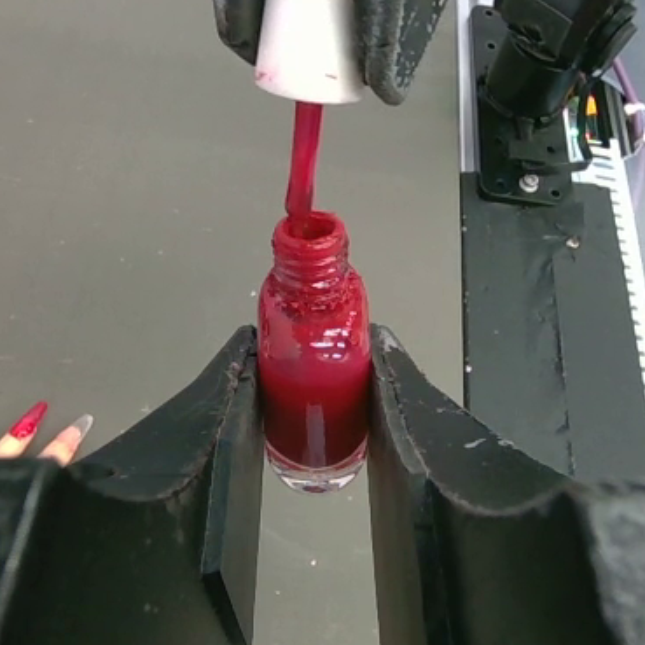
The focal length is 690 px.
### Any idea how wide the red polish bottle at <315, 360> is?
Around 1.8 centimeters, I'd say.

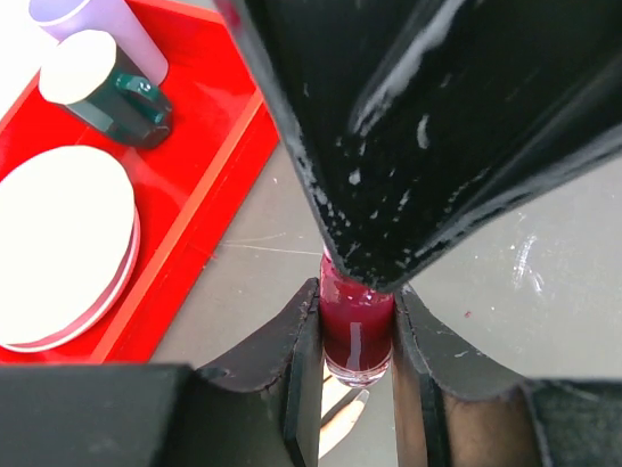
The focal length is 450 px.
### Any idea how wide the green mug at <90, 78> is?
Around 7.8 centimeters, I'd say.

